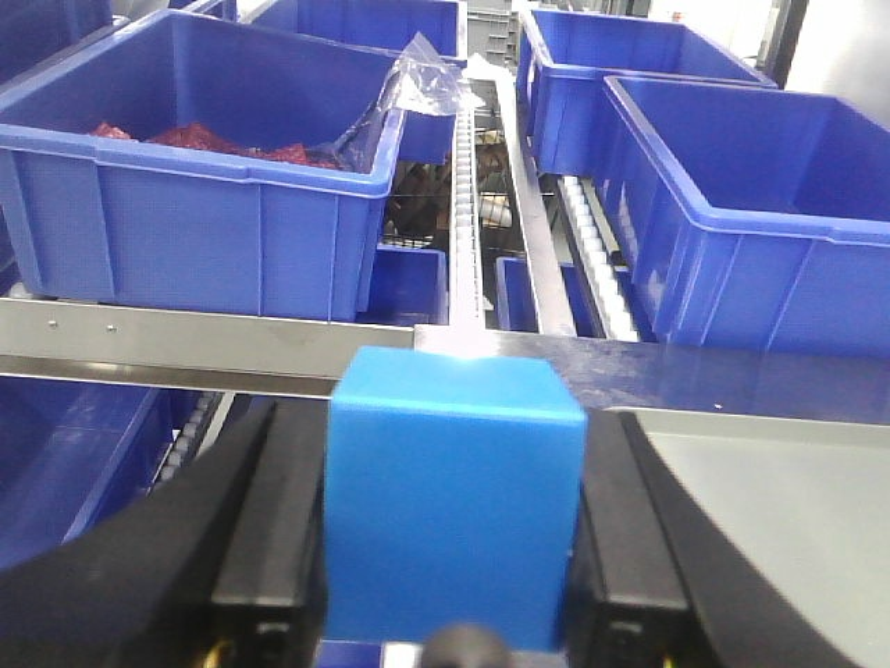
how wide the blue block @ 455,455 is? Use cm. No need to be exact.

About 3cm.

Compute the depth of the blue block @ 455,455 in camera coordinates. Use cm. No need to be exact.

About 9cm.

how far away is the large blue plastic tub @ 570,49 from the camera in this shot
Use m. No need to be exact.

About 1.32m.

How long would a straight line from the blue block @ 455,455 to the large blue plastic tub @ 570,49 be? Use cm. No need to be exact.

About 135cm.

